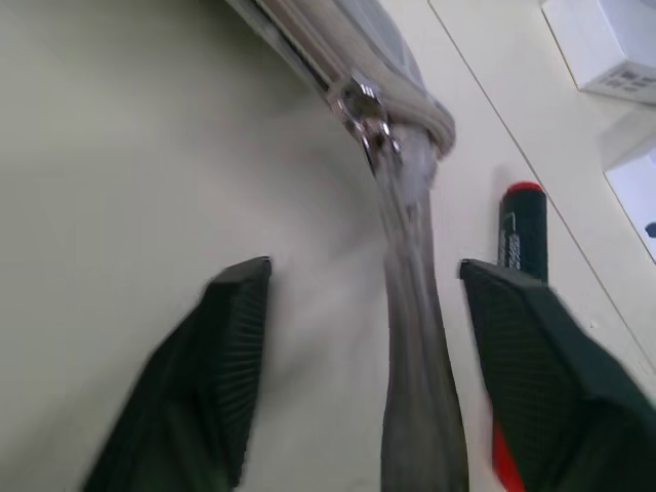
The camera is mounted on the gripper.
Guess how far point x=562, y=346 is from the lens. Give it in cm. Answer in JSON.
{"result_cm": 6.3}
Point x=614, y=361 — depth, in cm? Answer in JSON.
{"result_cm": 6.1}
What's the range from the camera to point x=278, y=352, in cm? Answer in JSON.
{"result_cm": 9.9}
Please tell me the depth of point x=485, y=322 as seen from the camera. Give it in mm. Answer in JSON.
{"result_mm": 85}
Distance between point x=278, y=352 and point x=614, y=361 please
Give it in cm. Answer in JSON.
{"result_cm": 6.8}
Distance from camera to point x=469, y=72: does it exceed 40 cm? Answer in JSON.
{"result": false}
